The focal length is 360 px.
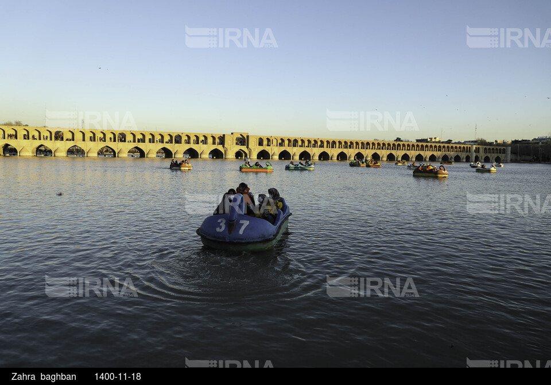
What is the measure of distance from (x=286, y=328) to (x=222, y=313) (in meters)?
1.38

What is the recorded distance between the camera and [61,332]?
637 cm

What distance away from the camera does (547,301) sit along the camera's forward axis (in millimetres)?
8195

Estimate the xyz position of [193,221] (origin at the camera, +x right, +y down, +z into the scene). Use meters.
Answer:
(-3.91, 1.38, 16.95)

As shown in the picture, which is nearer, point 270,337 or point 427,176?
point 270,337

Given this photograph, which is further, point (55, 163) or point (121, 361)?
point (55, 163)

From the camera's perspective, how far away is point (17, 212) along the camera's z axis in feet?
59.8

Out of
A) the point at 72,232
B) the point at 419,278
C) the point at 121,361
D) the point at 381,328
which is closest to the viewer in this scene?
the point at 121,361

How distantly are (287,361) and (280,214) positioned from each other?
7.79 meters

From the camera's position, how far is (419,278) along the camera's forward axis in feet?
31.4

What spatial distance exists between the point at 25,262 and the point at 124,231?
4398 mm

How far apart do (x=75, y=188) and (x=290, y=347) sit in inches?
1150

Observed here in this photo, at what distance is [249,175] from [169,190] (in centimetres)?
2605

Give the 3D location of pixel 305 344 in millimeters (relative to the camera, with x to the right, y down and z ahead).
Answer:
(507, 2604, 6129)

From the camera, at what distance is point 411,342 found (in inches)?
248

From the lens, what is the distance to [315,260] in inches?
433

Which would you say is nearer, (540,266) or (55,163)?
(540,266)

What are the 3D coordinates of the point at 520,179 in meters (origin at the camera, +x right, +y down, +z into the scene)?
(40.34, -2.13, 58.88)

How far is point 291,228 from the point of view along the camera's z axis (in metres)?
15.9

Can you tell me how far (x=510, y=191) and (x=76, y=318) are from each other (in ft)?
140

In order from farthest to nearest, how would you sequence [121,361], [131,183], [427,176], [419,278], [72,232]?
[427,176], [131,183], [72,232], [419,278], [121,361]

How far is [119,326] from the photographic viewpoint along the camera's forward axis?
21.6 feet

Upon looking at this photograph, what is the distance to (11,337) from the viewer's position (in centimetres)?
612
